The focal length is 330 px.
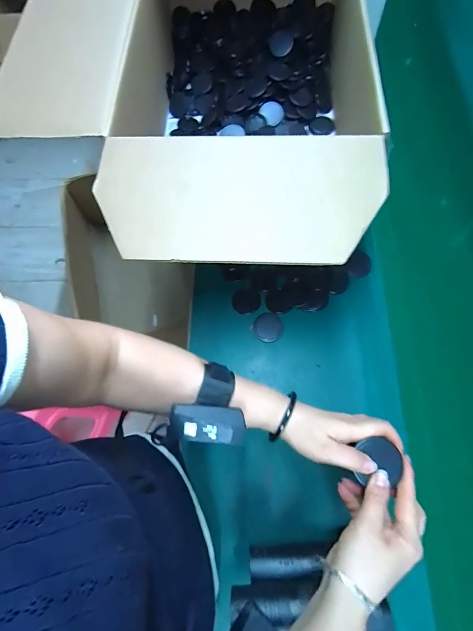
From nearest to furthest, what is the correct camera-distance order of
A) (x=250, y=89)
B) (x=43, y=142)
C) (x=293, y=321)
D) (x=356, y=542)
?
(x=356, y=542)
(x=293, y=321)
(x=250, y=89)
(x=43, y=142)

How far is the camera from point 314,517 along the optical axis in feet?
1.43

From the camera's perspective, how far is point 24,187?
1663 mm

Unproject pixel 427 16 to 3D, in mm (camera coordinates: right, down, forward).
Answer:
(679, -1060, 1156)

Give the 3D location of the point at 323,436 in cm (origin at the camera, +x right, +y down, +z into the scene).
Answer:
(9.1, 12.7, 34.1)

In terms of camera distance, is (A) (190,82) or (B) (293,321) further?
(A) (190,82)

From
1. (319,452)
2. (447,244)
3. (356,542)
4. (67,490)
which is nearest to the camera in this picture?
(67,490)

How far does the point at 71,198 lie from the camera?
119.9 cm

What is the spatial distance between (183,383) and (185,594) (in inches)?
7.43

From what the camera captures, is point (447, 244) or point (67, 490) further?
point (447, 244)

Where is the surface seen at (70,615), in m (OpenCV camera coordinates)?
(-0.068, 0.124, 0.134)

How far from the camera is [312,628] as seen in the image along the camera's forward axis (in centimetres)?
26.7

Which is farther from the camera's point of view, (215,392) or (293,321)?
(293,321)

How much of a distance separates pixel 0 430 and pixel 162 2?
98.7cm

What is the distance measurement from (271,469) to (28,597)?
0.40 metres

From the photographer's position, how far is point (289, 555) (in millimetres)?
423

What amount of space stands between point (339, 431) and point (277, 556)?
0.701ft

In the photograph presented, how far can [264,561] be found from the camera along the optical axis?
41.8 cm

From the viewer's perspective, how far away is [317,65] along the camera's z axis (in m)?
0.77

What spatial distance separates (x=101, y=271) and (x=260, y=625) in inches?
45.16

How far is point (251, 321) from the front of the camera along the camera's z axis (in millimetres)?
583

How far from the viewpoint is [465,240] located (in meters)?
1.09

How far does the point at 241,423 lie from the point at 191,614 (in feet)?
0.59
